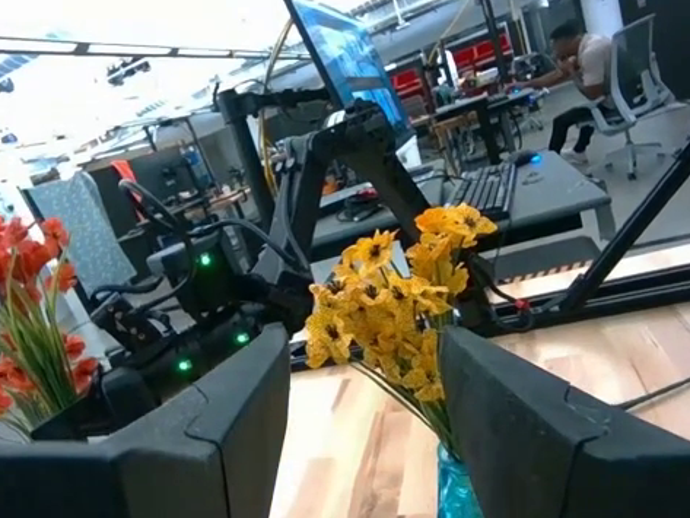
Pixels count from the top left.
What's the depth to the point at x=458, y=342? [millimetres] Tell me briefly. The camera is separated from the point at x=458, y=342 by 97 millimetres.
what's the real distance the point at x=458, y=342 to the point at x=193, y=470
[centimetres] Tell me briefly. Taking depth into account, the point at x=458, y=342 and the point at x=193, y=470 are 6.2 centimetres apart.
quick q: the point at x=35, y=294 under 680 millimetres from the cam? Yep.
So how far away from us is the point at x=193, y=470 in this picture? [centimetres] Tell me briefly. The estimated depth of the point at x=193, y=470 from the camera is 4.9 centimetres.
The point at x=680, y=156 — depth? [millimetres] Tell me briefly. Looking through the camera, the point at x=680, y=156 is about 612 millimetres away.
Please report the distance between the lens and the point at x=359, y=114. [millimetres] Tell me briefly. The range from the camera to the point at x=359, y=114 is 559 millimetres.
